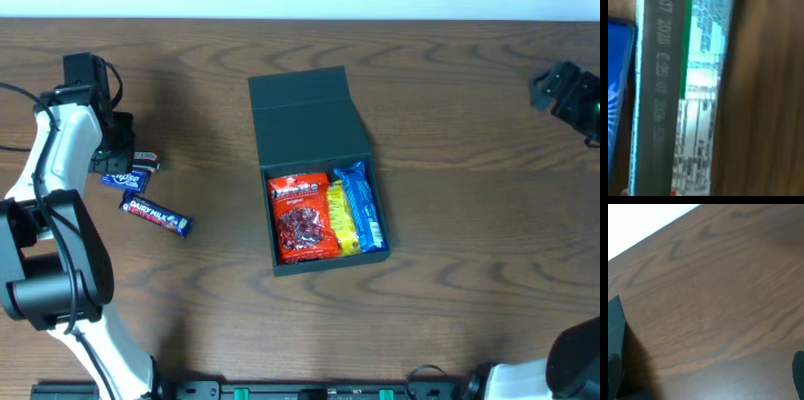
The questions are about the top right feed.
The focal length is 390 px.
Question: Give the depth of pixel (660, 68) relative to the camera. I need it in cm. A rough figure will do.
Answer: 12 centimetres

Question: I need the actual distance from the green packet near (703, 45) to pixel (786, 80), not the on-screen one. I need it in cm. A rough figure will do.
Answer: 5 centimetres

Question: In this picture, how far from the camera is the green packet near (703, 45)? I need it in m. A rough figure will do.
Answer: 0.12 metres

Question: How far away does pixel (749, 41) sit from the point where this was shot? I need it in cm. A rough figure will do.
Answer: 15 centimetres

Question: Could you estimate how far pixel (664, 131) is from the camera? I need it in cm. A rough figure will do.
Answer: 13 centimetres

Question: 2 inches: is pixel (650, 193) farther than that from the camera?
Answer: yes

